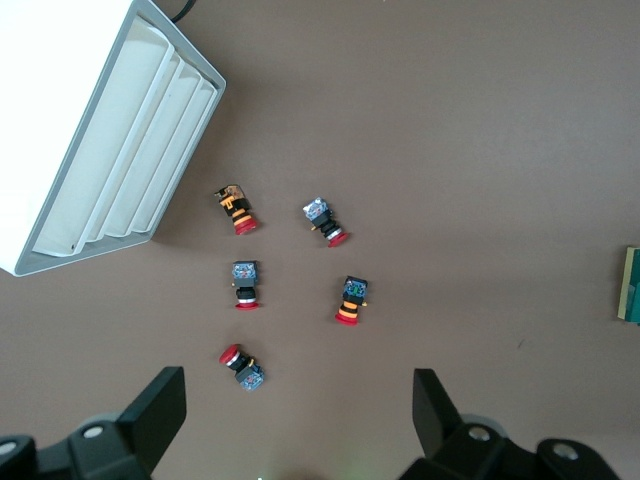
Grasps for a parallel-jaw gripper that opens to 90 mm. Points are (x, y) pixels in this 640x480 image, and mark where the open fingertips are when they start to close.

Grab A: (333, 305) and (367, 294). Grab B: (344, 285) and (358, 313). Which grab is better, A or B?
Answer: A

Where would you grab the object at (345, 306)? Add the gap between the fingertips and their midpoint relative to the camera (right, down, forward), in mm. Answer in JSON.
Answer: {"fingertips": [[336, 295], [367, 303]], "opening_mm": 54, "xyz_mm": [48, 91, 643]}

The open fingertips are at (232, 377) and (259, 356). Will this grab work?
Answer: Yes

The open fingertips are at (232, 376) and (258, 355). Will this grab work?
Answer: Yes

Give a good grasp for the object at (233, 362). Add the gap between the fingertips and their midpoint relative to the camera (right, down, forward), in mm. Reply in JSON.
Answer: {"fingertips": [[232, 374], [256, 355]], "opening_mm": 54, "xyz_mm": [-134, 206, 660]}

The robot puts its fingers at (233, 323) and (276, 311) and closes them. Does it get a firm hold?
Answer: No

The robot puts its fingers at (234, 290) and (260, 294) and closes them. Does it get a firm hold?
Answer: Yes

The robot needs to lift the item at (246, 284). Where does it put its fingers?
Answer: [[230, 283], [262, 284]]

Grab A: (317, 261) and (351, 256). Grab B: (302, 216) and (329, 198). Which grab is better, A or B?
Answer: B

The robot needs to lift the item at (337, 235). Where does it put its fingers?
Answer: [[311, 231], [339, 212]]

